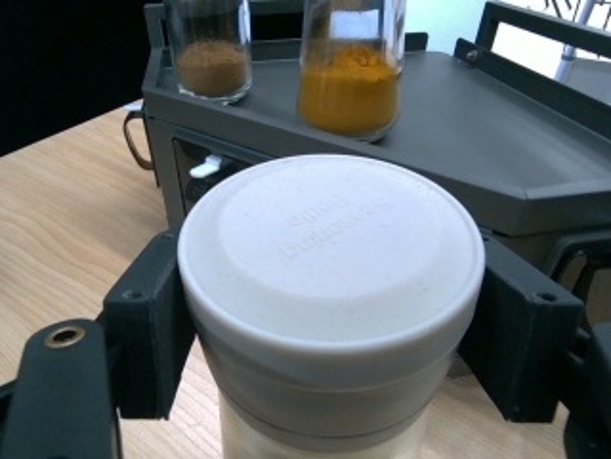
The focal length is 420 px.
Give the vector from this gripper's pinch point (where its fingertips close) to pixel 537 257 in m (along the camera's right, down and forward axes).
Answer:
(0.109, 0.007, 0.093)

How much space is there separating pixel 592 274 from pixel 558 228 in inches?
1.51

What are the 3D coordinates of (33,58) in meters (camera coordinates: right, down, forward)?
(-0.762, -0.479, 1.111)

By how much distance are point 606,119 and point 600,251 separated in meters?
0.120

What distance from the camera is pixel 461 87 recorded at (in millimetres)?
354

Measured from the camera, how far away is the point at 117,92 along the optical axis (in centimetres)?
134.8

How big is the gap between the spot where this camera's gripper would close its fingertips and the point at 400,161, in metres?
0.110

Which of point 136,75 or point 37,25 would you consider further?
point 136,75

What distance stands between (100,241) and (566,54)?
1720 mm

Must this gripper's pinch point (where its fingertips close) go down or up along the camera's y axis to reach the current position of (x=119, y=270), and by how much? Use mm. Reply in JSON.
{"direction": "down", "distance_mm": 30}

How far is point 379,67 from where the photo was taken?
0.234m

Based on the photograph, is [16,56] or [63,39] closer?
[16,56]

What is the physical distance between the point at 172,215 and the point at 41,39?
1121 mm

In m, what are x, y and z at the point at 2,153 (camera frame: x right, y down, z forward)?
(-0.871, -0.217, 1.137)

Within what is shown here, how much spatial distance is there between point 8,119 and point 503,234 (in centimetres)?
134.3

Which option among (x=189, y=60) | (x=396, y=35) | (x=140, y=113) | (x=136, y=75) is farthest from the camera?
(x=136, y=75)

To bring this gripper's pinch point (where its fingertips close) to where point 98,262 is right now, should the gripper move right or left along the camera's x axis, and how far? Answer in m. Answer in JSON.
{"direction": "left", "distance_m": 0.187}

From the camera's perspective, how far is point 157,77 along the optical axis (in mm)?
309

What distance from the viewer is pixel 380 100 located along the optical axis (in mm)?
243

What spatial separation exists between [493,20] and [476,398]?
31.4 cm

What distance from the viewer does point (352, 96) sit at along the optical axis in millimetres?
238

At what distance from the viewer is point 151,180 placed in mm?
462

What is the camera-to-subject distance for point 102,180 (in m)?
0.461

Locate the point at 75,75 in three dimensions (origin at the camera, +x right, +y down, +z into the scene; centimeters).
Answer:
(-70.3, -46.9, 122.1)

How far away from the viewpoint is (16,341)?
0.295m

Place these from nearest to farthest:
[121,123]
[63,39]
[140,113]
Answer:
[140,113] → [121,123] → [63,39]

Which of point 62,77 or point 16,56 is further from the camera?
point 62,77
